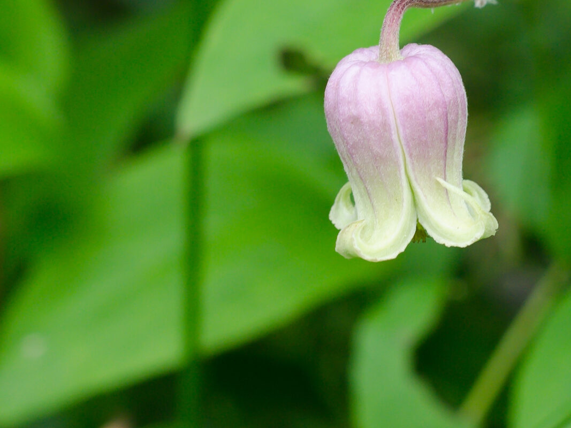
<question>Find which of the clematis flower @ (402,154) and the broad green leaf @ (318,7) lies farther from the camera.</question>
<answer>the broad green leaf</answer>
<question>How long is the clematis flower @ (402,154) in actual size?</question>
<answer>roughly 2.1 centimeters</answer>
